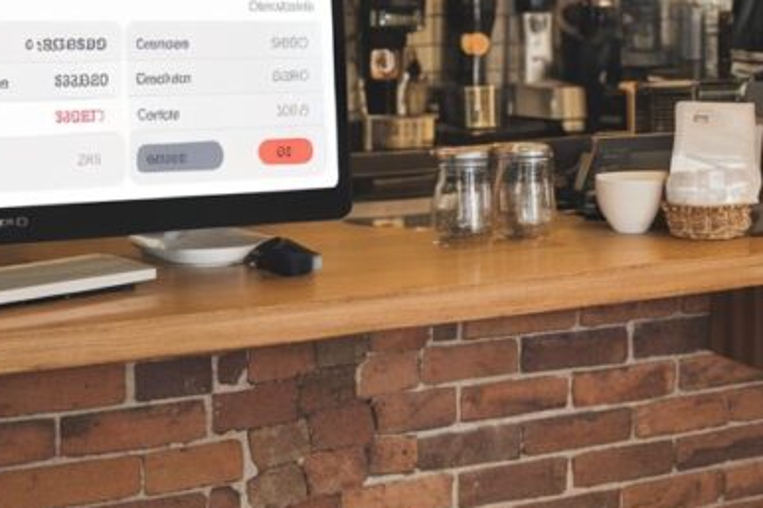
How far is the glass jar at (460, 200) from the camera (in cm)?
252.9
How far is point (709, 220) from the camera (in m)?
2.611
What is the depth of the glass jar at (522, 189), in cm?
256.2
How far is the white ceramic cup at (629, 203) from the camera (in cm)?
265.0
